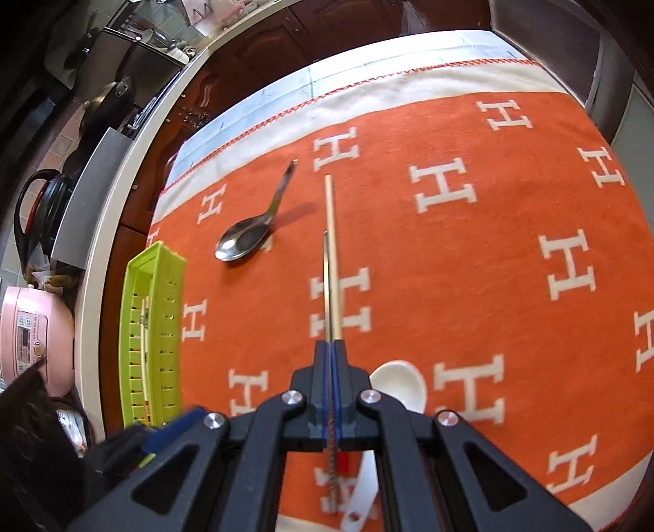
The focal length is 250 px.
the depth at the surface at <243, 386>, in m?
0.198 metres
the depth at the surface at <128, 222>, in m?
0.387 metres
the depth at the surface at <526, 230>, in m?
0.130 metres
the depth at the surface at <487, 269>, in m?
0.139 metres
